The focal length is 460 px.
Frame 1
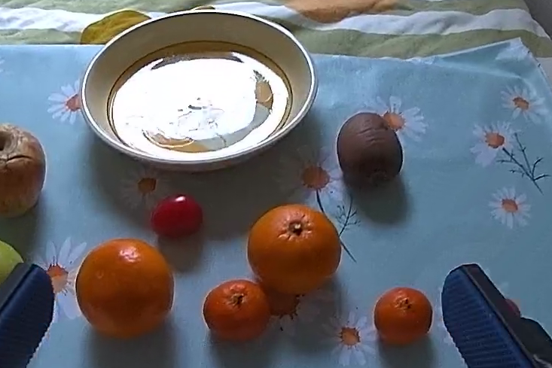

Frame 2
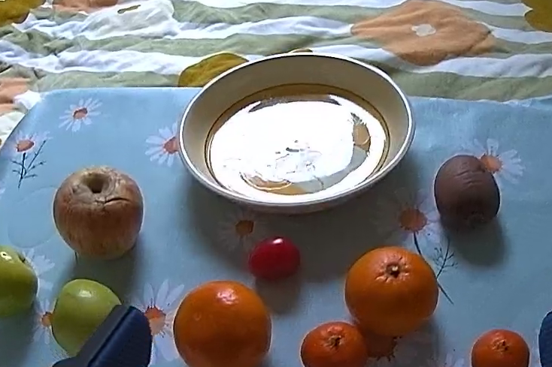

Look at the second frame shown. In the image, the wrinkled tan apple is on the left.
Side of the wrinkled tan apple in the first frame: left.
